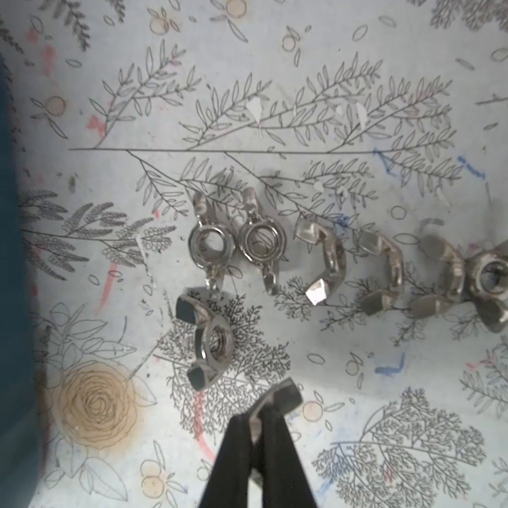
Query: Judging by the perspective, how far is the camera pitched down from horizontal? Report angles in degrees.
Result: 86 deg
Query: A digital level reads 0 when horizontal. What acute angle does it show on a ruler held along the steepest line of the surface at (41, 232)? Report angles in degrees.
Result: 0 deg
